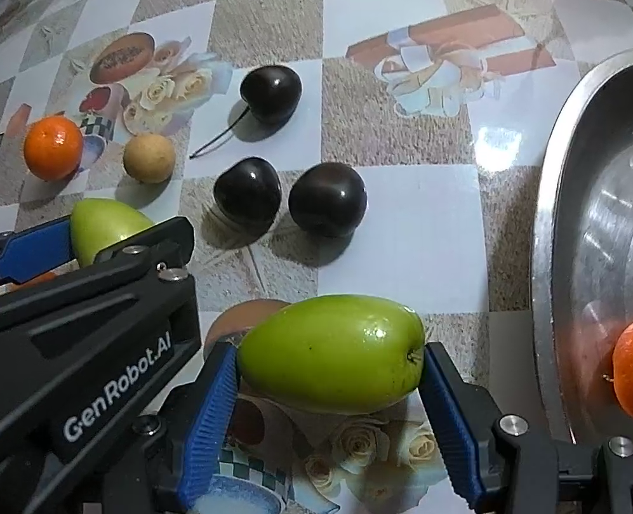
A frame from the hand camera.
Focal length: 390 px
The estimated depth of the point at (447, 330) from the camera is 6in.
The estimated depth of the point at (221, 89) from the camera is 7in.
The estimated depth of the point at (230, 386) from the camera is 4in.
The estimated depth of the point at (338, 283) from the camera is 6in.
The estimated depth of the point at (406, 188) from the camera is 6in.
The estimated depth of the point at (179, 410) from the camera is 3in.
